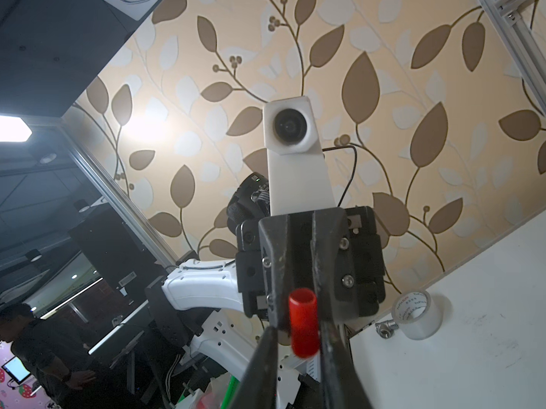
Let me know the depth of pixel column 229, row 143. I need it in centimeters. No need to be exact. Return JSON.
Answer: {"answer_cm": 73}
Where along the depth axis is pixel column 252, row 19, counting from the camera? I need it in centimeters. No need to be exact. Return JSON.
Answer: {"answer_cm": 64}
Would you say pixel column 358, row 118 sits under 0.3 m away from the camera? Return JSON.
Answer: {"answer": false}
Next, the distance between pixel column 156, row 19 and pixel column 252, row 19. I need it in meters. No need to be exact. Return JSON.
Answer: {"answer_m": 0.26}
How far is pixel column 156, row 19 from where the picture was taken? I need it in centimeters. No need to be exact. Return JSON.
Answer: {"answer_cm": 70}
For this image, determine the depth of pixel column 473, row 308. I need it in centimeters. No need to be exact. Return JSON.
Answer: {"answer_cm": 50}
